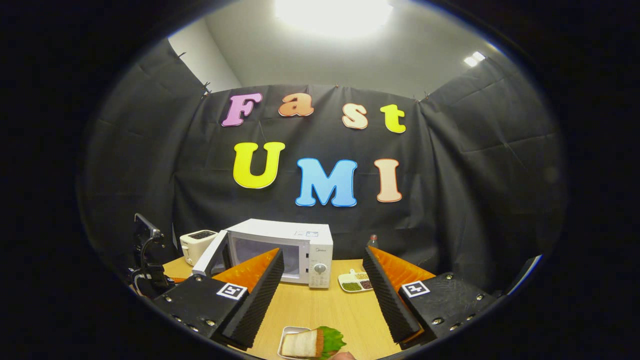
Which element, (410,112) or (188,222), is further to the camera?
(410,112)

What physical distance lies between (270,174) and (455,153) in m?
1.117

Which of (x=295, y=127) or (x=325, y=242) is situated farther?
(x=295, y=127)

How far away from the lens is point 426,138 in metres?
0.917

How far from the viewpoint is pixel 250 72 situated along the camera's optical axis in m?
1.691

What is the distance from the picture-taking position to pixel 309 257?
480mm

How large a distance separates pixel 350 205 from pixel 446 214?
0.616 m

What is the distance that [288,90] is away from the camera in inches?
36.89

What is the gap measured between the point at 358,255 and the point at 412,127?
1.041 m

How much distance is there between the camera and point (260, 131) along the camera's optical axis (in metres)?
0.886

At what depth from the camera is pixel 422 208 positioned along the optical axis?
0.878 m

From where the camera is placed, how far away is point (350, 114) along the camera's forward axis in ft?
3.115

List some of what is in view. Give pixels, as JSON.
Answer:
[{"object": "bright lamp", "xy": [332, 9]}]

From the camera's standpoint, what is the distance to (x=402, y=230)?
2.858 ft

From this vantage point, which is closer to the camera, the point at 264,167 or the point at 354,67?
the point at 264,167

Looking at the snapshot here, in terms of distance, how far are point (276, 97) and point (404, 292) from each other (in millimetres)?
1187

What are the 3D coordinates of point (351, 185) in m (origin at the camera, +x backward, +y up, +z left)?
(-0.896, -0.015, -0.167)

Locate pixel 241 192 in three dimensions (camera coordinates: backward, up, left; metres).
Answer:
(-0.840, -0.058, 0.464)
